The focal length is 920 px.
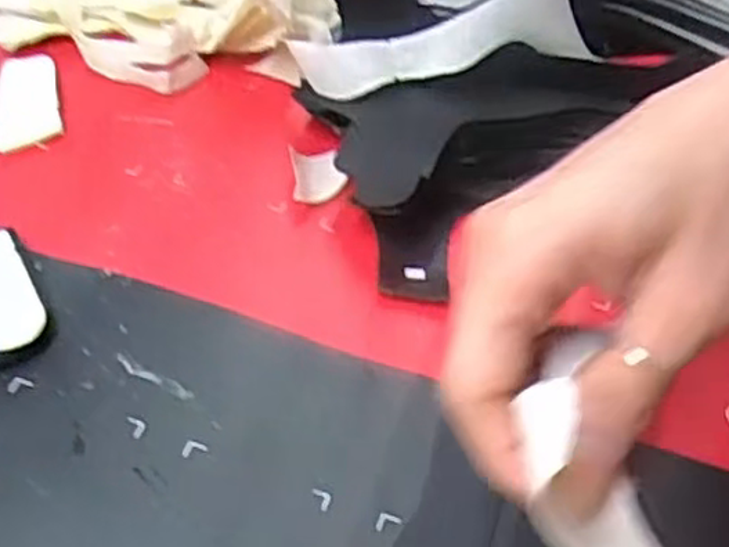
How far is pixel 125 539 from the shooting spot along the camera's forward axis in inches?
11.55

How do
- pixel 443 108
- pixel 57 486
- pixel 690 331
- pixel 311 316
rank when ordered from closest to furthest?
1. pixel 690 331
2. pixel 57 486
3. pixel 311 316
4. pixel 443 108

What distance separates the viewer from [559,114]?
15.53 inches

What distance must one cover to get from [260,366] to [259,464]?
4.1 centimetres

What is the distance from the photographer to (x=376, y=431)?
32.3cm

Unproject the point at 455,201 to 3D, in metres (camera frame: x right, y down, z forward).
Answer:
(0.039, -0.030, 0.393)

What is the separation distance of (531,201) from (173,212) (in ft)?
0.676

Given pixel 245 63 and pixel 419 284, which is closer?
pixel 419 284

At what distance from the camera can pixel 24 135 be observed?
16.79 inches

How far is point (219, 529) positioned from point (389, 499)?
0.057 metres

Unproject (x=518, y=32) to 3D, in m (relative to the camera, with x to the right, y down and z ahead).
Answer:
(0.069, -0.108, 0.422)

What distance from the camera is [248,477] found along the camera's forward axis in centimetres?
30.9

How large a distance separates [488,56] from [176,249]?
163 millimetres

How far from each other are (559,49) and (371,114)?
3.74 inches

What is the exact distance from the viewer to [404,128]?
0.396m

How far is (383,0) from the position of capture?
0.415m

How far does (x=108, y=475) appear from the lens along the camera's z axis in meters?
0.307

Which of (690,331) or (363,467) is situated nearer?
(690,331)

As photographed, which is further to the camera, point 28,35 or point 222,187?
point 28,35

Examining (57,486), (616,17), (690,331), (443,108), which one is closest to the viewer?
(690,331)

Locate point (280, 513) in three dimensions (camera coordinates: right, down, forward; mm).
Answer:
(-28, 79, 302)

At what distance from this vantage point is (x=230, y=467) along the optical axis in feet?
1.022

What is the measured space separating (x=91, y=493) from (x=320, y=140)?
19.8 cm
